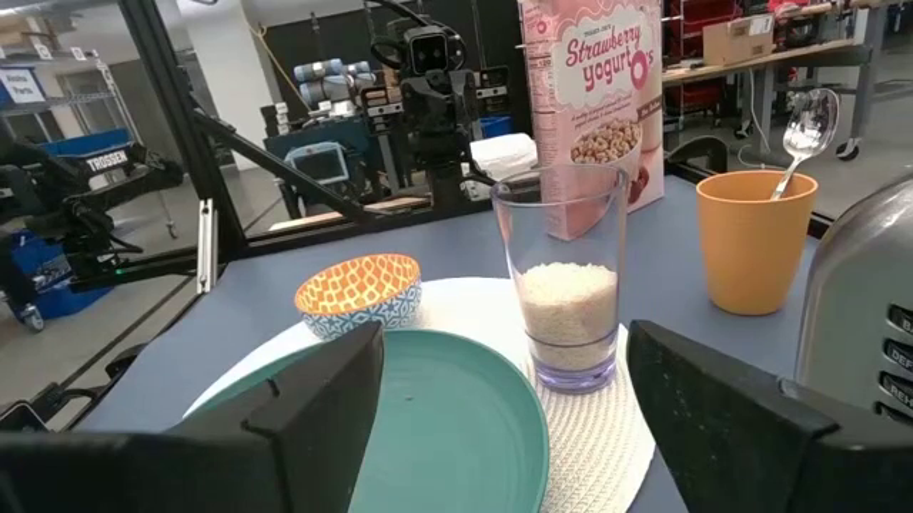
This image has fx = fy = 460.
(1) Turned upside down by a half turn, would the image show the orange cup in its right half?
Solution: no
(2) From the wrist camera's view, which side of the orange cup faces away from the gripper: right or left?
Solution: right
